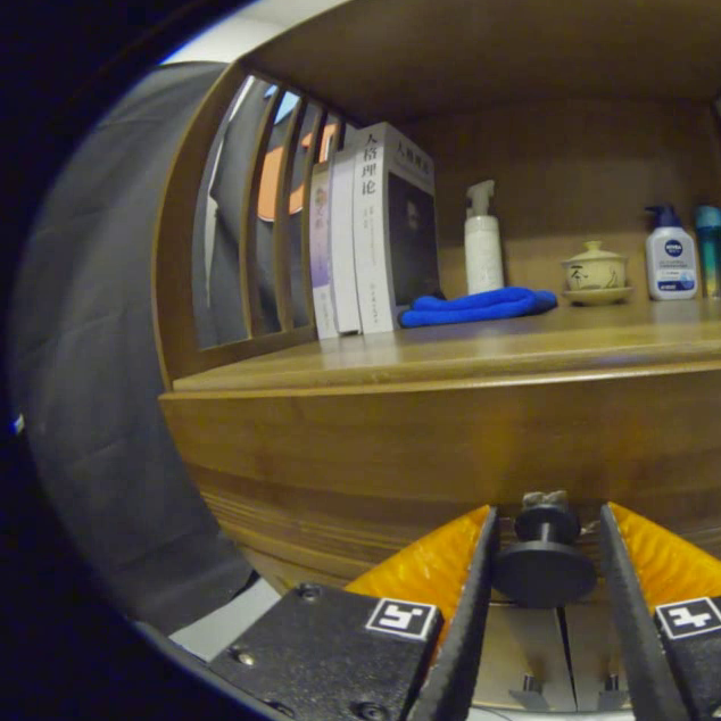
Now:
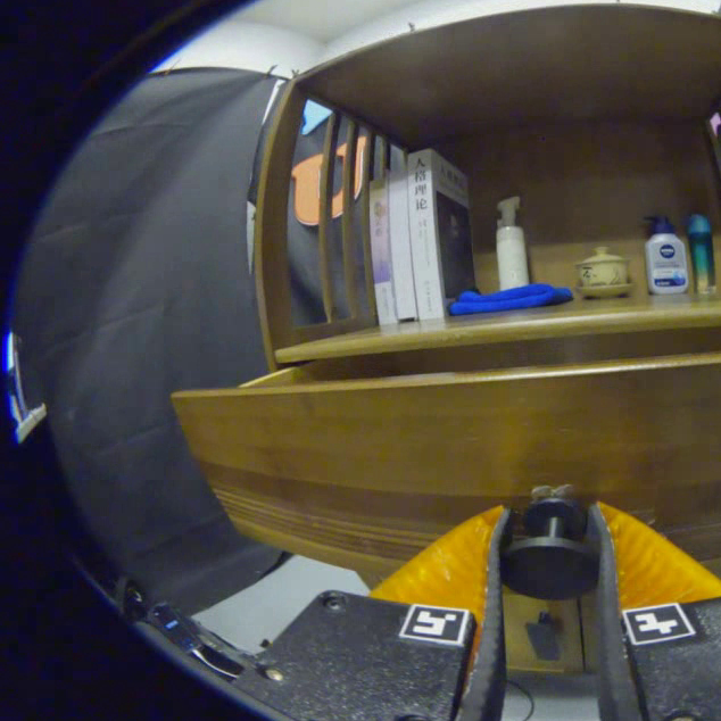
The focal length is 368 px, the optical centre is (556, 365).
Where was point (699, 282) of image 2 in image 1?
[709, 286]
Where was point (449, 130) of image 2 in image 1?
[414, 107]
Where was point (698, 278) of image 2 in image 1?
[708, 280]
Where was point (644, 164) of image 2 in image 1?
[644, 146]
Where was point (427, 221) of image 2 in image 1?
[374, 208]
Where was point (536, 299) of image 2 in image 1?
[512, 307]
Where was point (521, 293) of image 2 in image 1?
[493, 299]
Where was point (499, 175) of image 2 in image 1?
[471, 156]
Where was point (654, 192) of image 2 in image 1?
[655, 179]
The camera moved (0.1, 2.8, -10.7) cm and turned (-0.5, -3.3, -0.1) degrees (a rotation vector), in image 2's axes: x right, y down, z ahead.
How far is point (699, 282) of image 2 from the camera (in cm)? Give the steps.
Same point in image 1: (709, 286)
Lens distortion: too large to triangulate
Depth by eye ≈ 53.4 cm
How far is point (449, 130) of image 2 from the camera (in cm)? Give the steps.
Same point in image 1: (414, 107)
Lens distortion: too large to triangulate
Depth by eye ≈ 47.1 cm
